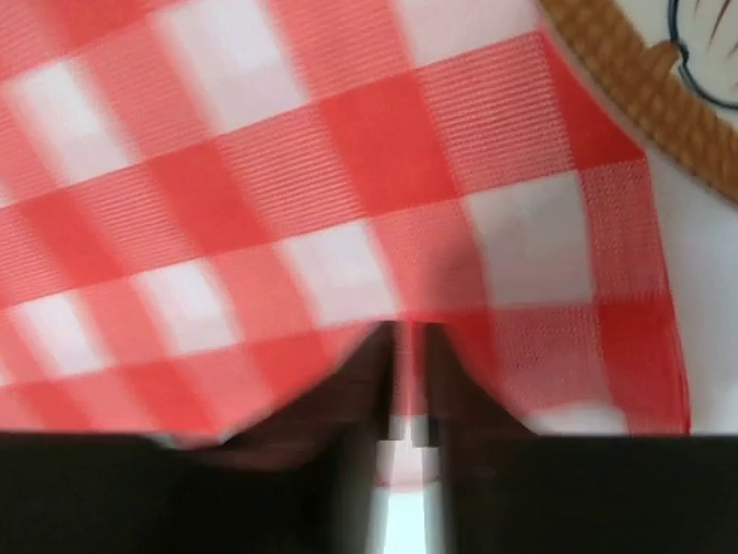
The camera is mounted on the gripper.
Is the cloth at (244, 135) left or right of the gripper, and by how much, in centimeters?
left by 4.3
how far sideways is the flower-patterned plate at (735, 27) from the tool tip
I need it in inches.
right by 2.4
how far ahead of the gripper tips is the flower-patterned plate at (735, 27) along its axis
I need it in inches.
0.7
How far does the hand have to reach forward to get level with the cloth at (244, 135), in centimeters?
4.2
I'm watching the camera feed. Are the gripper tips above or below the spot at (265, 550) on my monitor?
above
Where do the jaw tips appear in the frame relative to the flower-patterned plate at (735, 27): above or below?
below
